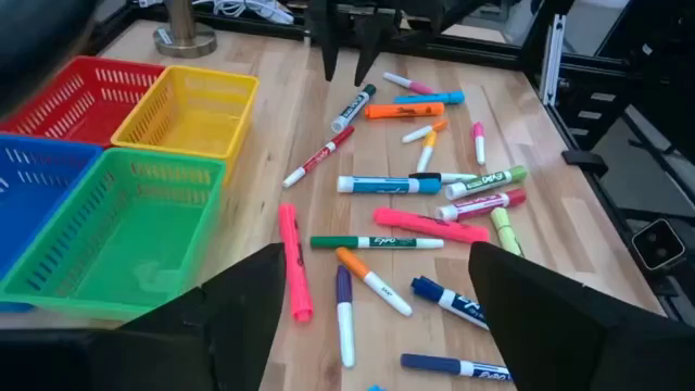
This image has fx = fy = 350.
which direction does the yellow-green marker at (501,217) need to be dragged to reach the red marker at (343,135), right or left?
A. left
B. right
A
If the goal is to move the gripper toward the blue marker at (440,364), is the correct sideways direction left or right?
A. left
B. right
B
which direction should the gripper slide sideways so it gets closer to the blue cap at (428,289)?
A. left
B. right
B
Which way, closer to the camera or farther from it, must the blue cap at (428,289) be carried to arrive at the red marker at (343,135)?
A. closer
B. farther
B
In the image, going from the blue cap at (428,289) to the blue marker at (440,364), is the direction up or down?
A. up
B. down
B
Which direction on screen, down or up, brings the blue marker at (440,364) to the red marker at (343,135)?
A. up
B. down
A
